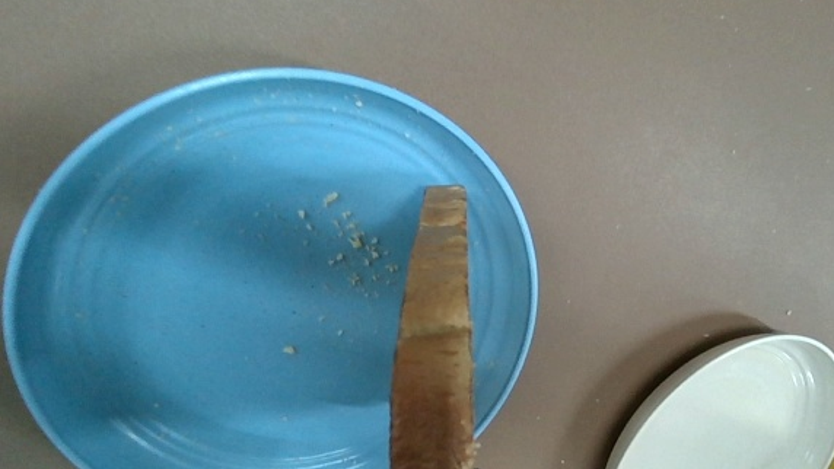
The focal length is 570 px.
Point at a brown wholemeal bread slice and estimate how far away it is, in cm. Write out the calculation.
Pixel: (432, 376)
Opposite edges: (395, 361), (471, 361)
Apparent size = 471 - 395 = 76 px
Actual size ~ 1.7 cm
Depth = focal length * actual size / apparent size = 570 * 1.7 / 76 = 12.8 cm
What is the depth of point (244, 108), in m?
0.20
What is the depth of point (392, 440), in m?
0.12
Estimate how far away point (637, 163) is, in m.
0.28
